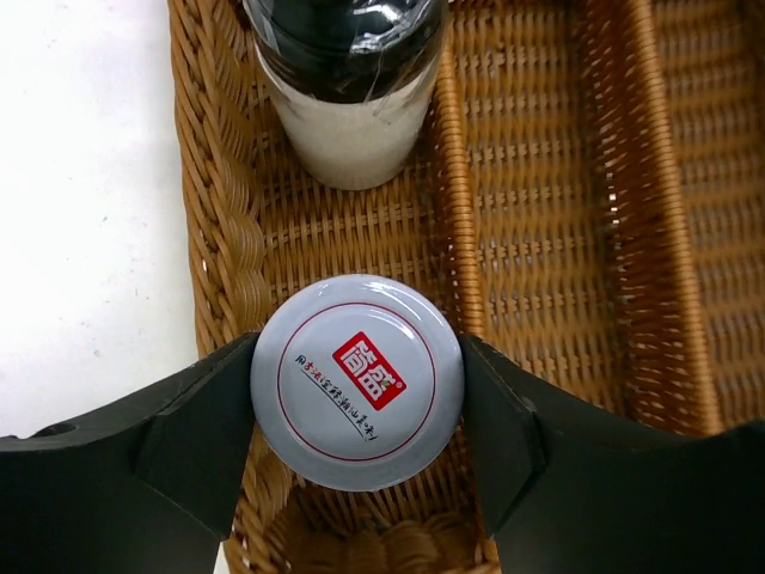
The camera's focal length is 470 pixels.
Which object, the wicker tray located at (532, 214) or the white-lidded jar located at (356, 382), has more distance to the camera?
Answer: wicker tray
